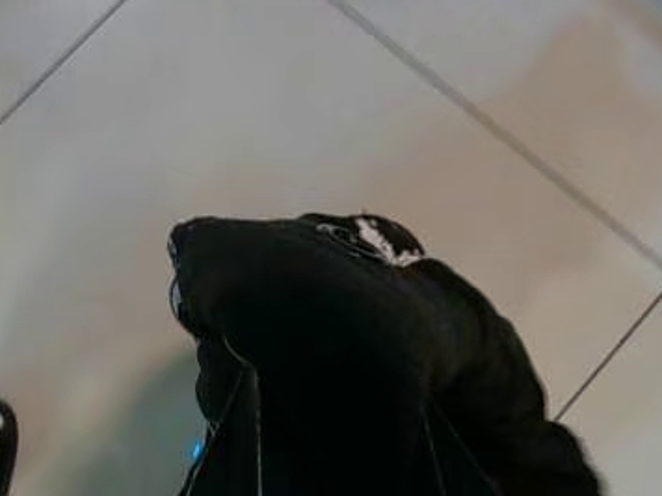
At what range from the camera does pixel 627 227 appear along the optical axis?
0.682 meters

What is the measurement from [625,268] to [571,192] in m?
0.079

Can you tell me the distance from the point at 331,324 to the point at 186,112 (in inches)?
24.69

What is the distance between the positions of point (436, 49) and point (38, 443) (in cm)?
49.6

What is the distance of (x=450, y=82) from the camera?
27.31 inches

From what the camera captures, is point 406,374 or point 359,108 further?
point 359,108

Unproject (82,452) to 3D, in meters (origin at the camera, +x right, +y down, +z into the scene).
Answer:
(-0.212, 0.175, 0.627)

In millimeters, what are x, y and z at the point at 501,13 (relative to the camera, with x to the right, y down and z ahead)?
(155, -216, 708)

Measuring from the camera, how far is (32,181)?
26.14 inches

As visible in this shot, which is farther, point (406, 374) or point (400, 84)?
point (400, 84)

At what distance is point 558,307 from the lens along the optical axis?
2.184 ft

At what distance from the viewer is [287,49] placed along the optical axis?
0.695 m

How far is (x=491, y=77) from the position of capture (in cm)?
69.6

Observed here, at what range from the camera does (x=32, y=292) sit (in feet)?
2.120

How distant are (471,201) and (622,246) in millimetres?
135

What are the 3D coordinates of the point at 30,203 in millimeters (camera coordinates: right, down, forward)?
(-273, -40, 660)

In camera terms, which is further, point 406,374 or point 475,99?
point 475,99

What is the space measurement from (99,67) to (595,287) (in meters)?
0.488

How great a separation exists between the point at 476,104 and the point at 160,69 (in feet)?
0.954

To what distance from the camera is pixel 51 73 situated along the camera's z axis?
2.250 ft

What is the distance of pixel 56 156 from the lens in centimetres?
66.9
